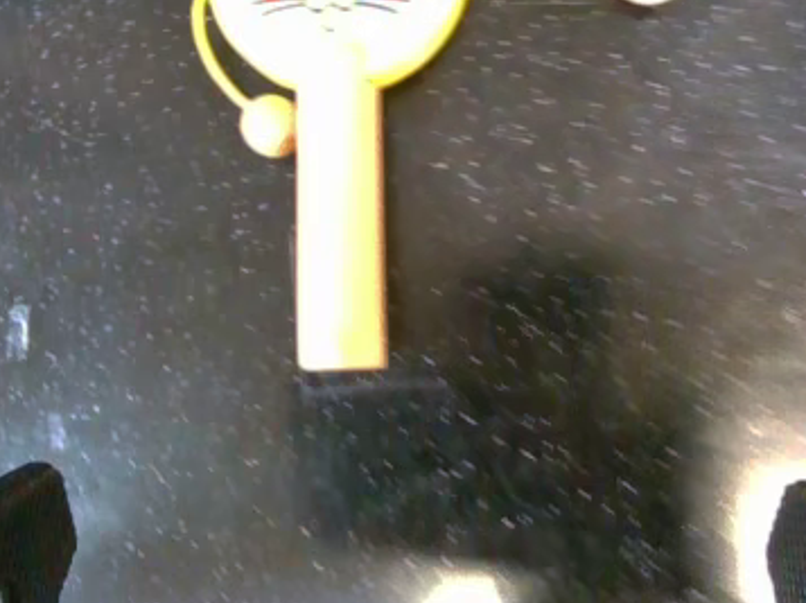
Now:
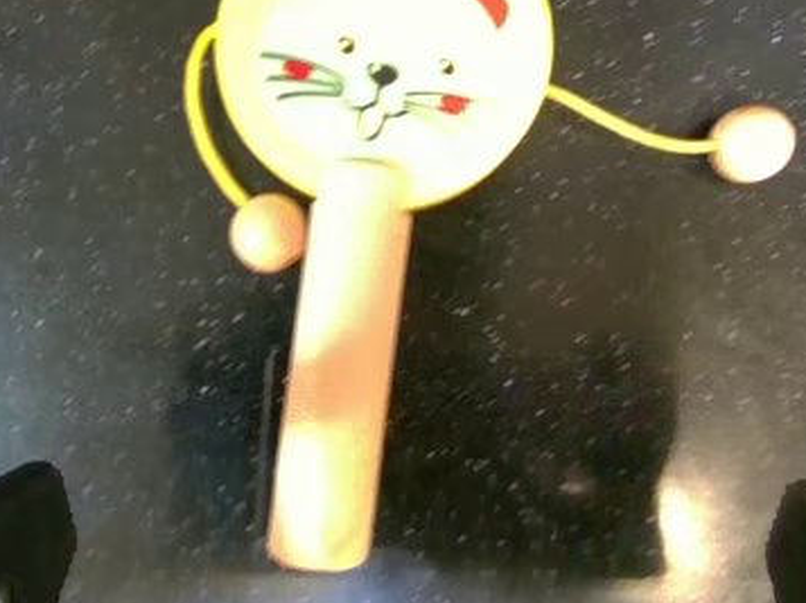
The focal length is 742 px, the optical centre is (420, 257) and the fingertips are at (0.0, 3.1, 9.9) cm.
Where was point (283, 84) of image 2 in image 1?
[263, 5]
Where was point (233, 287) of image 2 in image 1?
[256, 183]
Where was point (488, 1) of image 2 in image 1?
out of view
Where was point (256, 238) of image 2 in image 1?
[262, 131]
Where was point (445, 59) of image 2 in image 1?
out of view
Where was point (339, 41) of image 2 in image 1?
out of view
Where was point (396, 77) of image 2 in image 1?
out of view
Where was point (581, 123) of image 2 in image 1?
out of view
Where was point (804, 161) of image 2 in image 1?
out of view
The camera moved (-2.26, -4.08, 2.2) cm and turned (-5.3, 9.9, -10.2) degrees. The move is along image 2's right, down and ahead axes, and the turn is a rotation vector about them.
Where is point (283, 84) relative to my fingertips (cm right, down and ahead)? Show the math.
Match in image 1: (263, 5)
Lens distortion: small
With the camera's turn undone = (263, 5) rotated by (5.3, -9.9, 10.2) degrees = (173, -127)
Parallax in y = -127 - 84 = -211 px
Pixels from centre = -127 - 257 = -384 px
Depth = (focal length · move down - pixels from centre · move ahead) / parallax = (742 · (-4.08) - (-384) · 2.2) / (-211) = (-3027.36 - (-844.8)) / (-211) = -2182.56 / (-211) = 10.3 cm
Right of the camera = (x - centre x) · depth / focal length = (283 - 420) · 10.3 / 742 = -1.9 cm
Down from the camera = (y - centre y) · depth / focal length = (84 - 257) · 10.3 / 742 = -2.4 cm
From the fingertips = (right, down, depth) - fingertips = (-1.9, -2.4, 10.3) - (0.0, 3.1, 9.9) = (-1.9, -5.5, 0.4) cm
Between the fingers? no
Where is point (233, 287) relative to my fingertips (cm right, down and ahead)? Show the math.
Match in image 1: (256, 183)
Lens distortion: small
With the camera's turn undone = (256, 183) rotated by (5.3, -9.9, 10.2) degrees = (135, 65)
Parallax in y = 65 - 287 = -222 px
Pixels from centre = 65 - 257 = -192 px
Depth = (focal length · move down - pixels from centre · move ahead) / parallax = (742 · (-4.08) - (-192) · 2.2) / (-222) = (-3027.36 - (-422.4)) / (-222) = -2604.96 / (-222) = 11.7 cm
Right of the camera = (x - centre x) · depth / focal length = (233 - 420) · 11.7 / 742 = -2.9 cm
Down from the camera = (y - centre y) · depth / focal length = (287 - 257) · 11.7 / 742 = 0.5 cm
From the fingertips = (right, down, depth) - fingertips = (-2.9, 0.5, 11.7) - (0.0, 3.1, 9.9) = (-2.9, -2.6, 1.8) cm
Between the fingers? no
